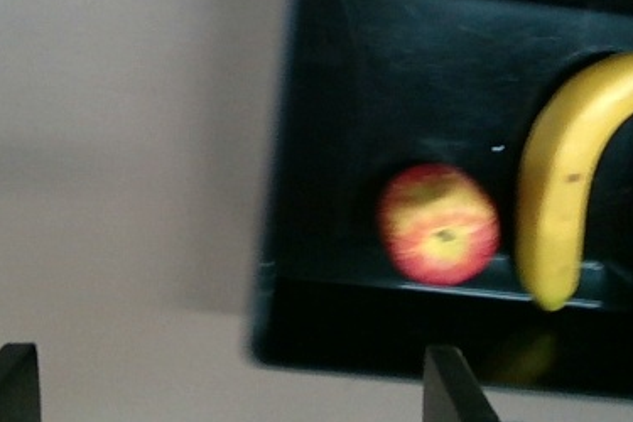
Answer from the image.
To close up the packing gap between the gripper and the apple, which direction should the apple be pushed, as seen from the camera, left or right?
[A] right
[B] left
[B]
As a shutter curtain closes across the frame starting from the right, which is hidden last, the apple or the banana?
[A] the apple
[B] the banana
[A]
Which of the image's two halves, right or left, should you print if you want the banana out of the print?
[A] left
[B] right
[A]
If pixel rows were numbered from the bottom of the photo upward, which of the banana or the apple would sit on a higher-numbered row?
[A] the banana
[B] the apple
[A]
